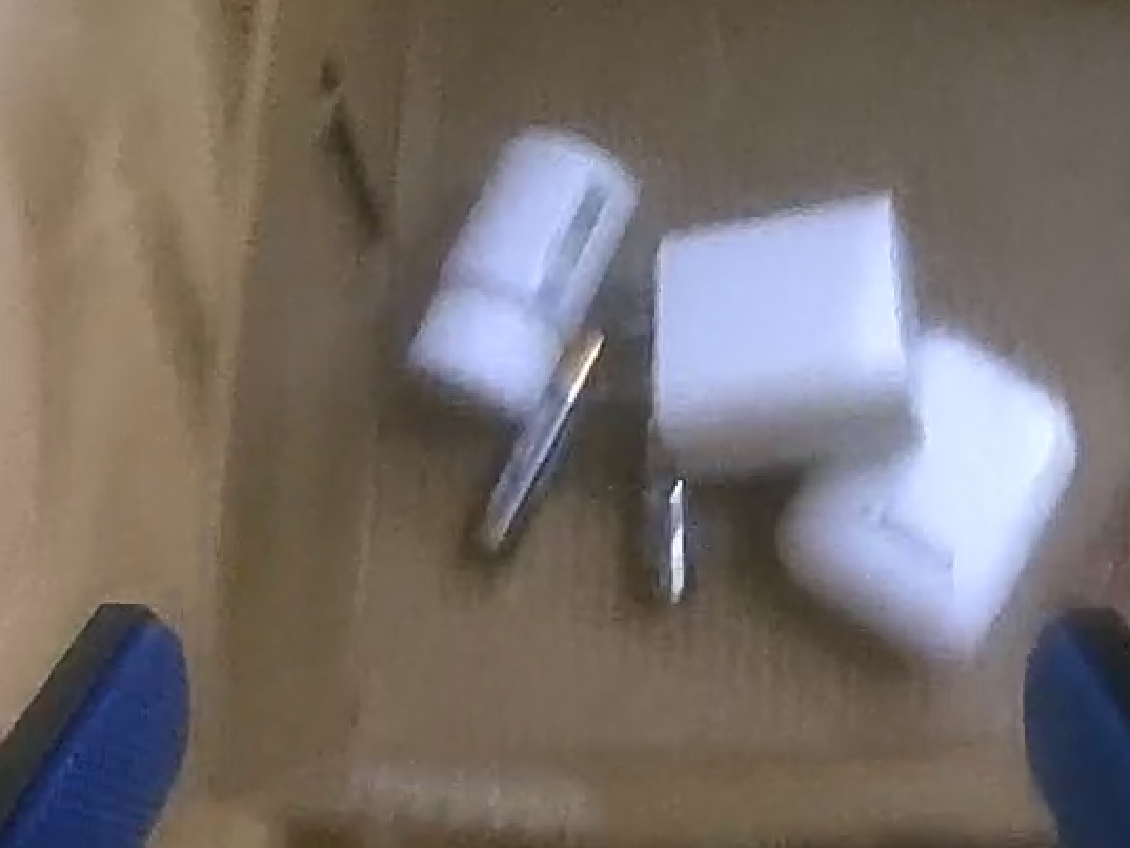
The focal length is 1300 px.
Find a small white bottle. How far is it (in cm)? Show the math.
Location: (543, 228)
Edge pixels: (459, 400), (587, 144)
Size in the image = sqrt((587 - 459)**2 + (400 - 144)**2) = 286 px
Actual size ~ 5.1 cm
Distance from the camera = focal length * actual size / size in the image = 1300 * 5.1 / 286 = 23.2 cm
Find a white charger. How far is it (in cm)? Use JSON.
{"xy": [918, 541], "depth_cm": 21.8}
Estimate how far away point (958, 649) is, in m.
0.216
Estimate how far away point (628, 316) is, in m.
0.248
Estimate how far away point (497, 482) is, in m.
0.232
